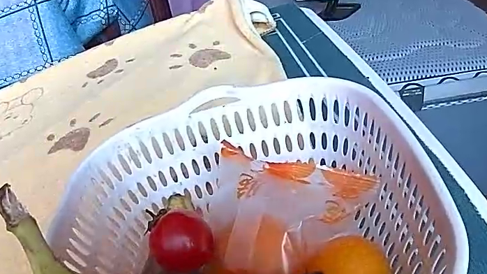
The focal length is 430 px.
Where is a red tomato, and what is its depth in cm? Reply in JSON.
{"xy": [182, 242], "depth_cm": 18.9}
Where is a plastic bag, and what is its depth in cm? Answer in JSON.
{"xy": [271, 214], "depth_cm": 18.4}
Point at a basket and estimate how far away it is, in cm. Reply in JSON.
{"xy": [321, 119], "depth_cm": 23.3}
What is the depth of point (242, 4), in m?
0.49
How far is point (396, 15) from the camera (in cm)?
130.8
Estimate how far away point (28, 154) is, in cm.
38.4
